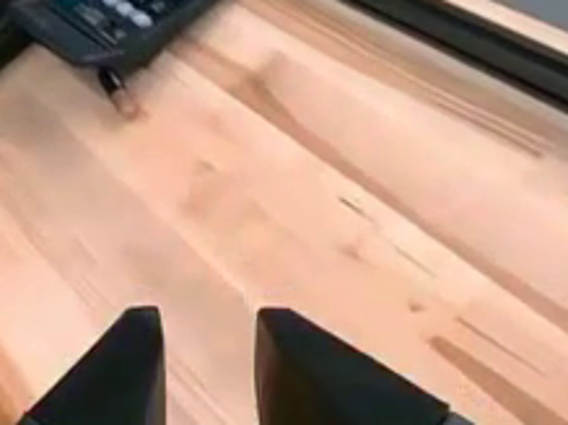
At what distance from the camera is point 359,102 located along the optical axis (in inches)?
19.91

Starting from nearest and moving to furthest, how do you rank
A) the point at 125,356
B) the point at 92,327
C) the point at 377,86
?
the point at 125,356 → the point at 92,327 → the point at 377,86

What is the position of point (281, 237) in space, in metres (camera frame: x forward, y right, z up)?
(0.467, -0.003, -0.013)

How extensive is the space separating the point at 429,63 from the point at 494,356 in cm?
18.6

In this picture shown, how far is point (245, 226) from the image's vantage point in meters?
0.479

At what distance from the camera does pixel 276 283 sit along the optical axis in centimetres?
45.2

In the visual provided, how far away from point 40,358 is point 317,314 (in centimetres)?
16.1

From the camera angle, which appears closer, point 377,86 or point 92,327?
point 92,327

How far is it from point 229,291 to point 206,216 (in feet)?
0.181

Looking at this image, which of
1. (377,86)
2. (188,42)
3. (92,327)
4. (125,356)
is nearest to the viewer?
(125,356)

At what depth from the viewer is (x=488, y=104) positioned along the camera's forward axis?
0.478m

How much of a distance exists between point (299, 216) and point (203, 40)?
0.573 ft

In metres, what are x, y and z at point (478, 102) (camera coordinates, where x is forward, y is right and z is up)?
(0.480, 0.102, 0.060)

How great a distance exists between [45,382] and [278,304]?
138mm

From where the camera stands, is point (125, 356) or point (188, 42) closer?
point (125, 356)

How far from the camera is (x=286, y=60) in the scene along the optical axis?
544 mm

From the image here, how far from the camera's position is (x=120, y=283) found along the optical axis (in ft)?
1.582

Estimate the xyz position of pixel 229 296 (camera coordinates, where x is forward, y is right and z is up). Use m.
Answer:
(0.456, -0.031, -0.045)

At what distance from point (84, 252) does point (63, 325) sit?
0.049 meters

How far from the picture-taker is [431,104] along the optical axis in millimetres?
489

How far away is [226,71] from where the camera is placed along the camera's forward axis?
1.825 ft

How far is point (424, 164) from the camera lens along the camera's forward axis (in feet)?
1.538
